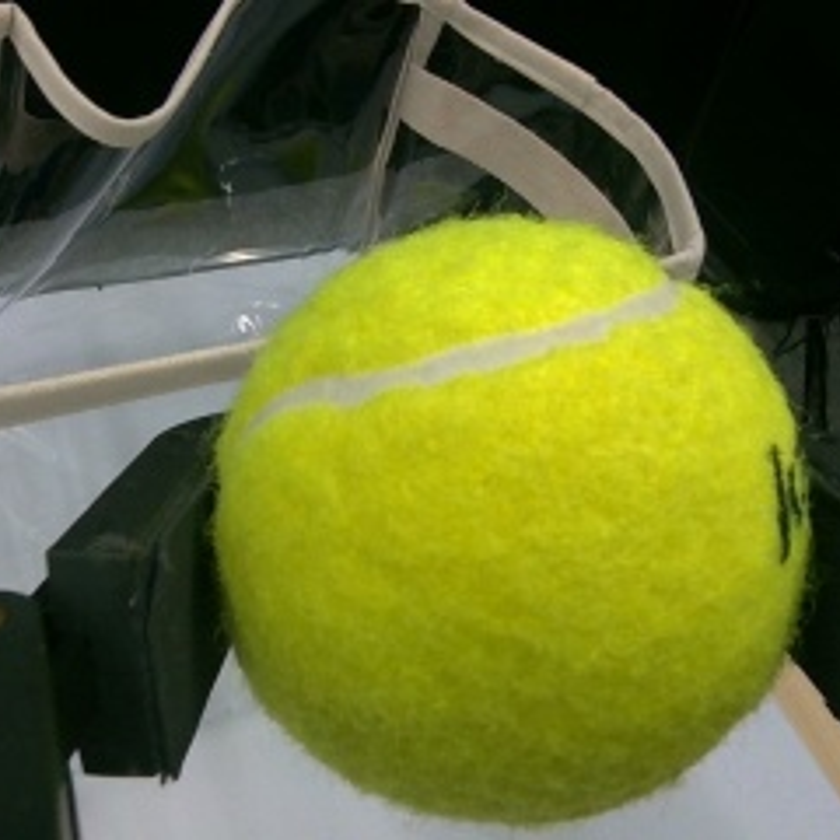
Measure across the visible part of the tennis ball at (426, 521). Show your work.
Real span ≈ 6.0 cm
Endpoints: (215, 521), (806, 521)
Span in pixels = 806 − 215 = 591 px
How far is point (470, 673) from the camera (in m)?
0.065
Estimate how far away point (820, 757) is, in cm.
37.1
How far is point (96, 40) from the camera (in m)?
1.088
